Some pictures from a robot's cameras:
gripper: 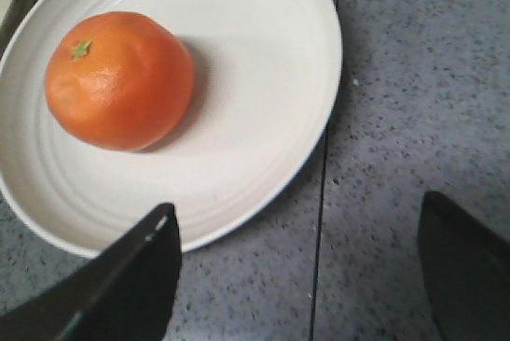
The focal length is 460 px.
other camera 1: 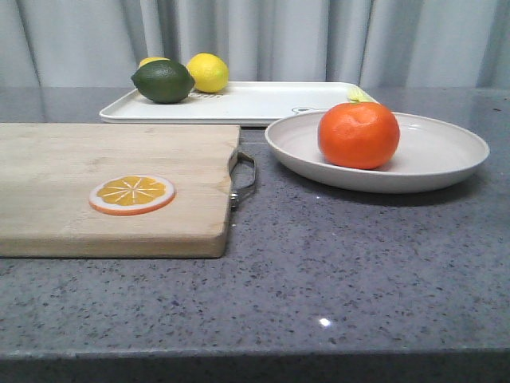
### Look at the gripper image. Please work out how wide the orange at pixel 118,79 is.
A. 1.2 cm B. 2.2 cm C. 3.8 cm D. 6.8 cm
D. 6.8 cm

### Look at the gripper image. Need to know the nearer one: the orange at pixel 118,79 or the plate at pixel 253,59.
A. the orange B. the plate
A. the orange

